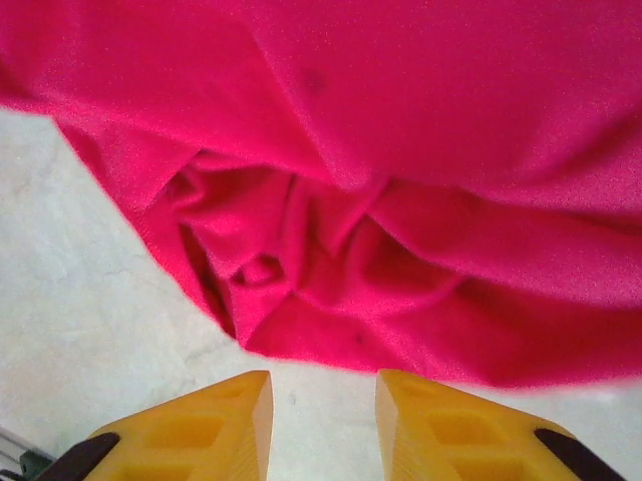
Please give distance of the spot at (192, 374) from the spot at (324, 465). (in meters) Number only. 0.117
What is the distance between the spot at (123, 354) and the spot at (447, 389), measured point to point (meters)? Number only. 0.324
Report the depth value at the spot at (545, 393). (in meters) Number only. 0.183
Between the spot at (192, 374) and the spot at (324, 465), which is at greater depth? spot at (192, 374)
